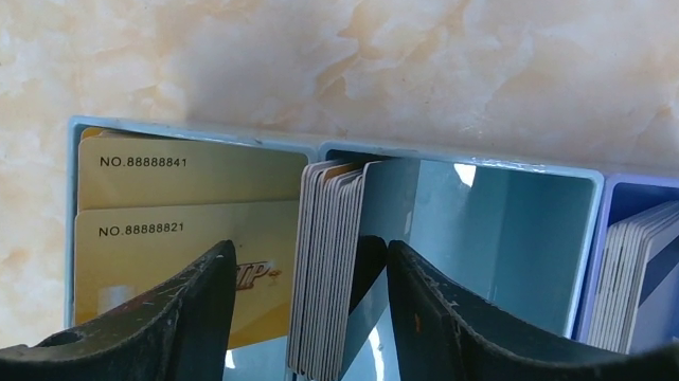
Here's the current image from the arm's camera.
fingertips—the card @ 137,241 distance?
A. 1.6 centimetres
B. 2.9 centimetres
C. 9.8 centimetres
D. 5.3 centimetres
D. 5.3 centimetres
